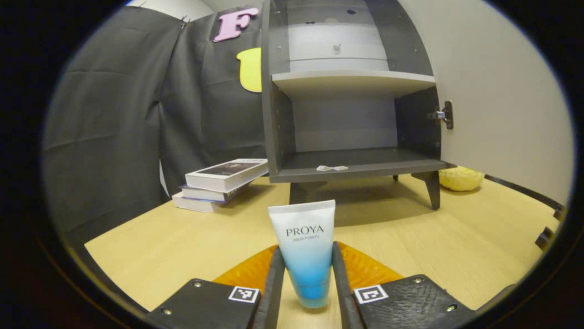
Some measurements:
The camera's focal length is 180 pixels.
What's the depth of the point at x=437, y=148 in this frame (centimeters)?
31.5 cm

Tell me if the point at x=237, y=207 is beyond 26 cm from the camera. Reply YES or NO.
YES

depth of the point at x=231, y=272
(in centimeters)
9.3 cm

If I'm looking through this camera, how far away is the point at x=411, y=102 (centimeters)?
40.6 cm

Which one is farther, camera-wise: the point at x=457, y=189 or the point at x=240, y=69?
the point at x=240, y=69

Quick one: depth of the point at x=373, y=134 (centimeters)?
56.6 cm

